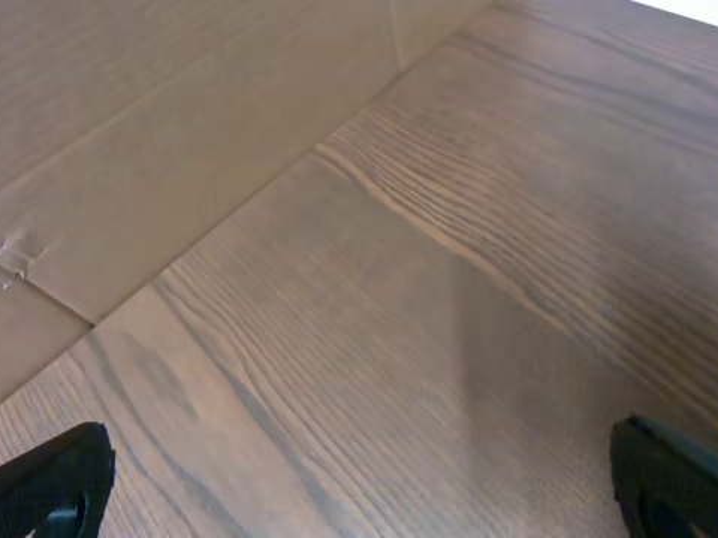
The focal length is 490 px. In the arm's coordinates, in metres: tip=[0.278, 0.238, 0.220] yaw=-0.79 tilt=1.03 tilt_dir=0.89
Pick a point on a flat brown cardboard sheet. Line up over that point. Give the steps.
Flat brown cardboard sheet: at (118, 135)
Spot straight below the gripper: (439, 533)
Offset right in the picture ~ -0.203 m
Offset up in the picture ~ 0.241 m
Picture right, in the arm's axes = (cos(yaw), sin(yaw)) = (cos(-0.79), sin(-0.79)) = (0.704, -0.710)
Picture up, in the arm's axes = (-sin(yaw), cos(yaw)) = (0.710, 0.704)
Move = offset right * picture right + offset up * picture up = -0.203 * (0.704, -0.710) + 0.241 * (0.710, 0.704) = (0.028, 0.314) m
Target = tip + move = (0.278, 0.238) + (0.028, 0.314) = (0.306, 0.552) m
Distance to move = sqrt(0.028**2 + 0.314**2) = 0.315 m
Lined up already (within 0.02 m)? 0.315 >= 0.02, so no
